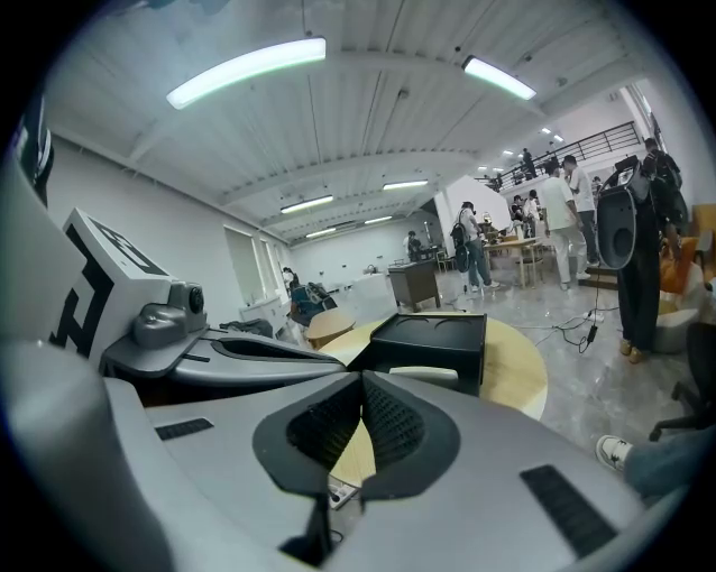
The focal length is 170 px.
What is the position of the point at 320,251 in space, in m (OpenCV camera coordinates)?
(-1.200, -1.095, 5.331)

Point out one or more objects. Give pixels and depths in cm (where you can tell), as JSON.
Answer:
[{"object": "black container", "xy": [431, 332], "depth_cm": 37.5}, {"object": "round wooden table", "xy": [516, 368]}]

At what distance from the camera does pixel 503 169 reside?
3725 millimetres

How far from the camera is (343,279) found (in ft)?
17.583

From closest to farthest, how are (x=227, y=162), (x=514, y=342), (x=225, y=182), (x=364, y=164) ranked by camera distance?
(x=514, y=342) < (x=227, y=162) < (x=225, y=182) < (x=364, y=164)

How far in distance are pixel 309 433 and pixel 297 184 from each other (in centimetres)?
407.4

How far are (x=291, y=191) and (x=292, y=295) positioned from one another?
2.362 meters

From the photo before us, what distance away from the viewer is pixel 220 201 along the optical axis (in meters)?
2.557

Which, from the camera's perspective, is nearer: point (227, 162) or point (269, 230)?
point (227, 162)

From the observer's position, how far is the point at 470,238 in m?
2.581

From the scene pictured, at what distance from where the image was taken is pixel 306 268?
5341 millimetres

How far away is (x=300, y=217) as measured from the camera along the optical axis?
4.506 meters

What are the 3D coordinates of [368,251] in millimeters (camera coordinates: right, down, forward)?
(340, -1096, 5381)

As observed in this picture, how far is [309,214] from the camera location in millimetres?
4664

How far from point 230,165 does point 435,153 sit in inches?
155.22

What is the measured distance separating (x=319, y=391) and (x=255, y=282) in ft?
14.529

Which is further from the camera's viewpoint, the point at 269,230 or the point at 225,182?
the point at 269,230

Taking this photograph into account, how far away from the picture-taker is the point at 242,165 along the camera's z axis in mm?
2091
